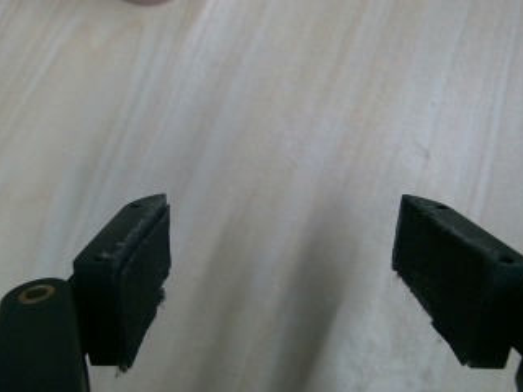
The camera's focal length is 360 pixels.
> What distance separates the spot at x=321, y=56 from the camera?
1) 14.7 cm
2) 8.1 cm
1
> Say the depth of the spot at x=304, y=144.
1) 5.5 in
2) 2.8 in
1
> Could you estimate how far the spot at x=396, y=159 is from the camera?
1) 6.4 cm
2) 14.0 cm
2
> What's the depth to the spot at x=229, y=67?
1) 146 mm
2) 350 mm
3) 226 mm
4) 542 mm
1
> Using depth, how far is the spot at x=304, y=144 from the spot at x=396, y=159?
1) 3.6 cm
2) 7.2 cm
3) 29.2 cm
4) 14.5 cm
1
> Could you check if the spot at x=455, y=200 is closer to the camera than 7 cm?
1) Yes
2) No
2
